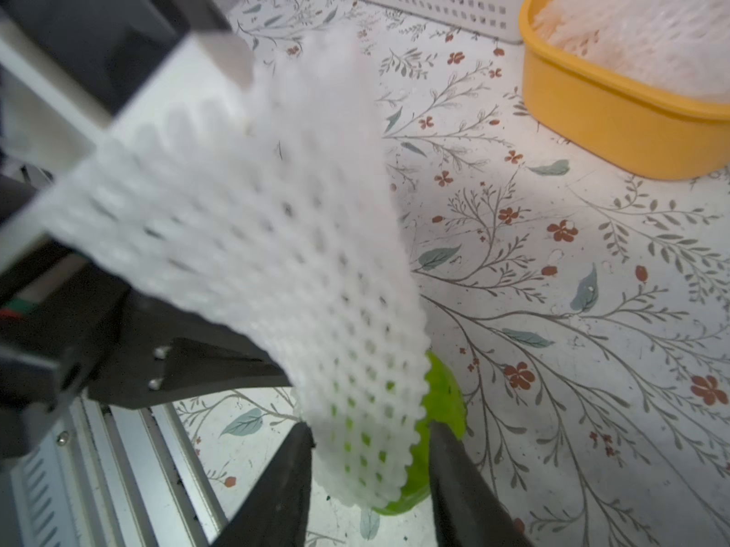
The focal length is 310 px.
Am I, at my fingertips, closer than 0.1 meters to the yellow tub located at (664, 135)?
No.

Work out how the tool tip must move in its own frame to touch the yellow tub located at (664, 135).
0.164 meters right, 0.073 meters up, 0.123 meters forward.

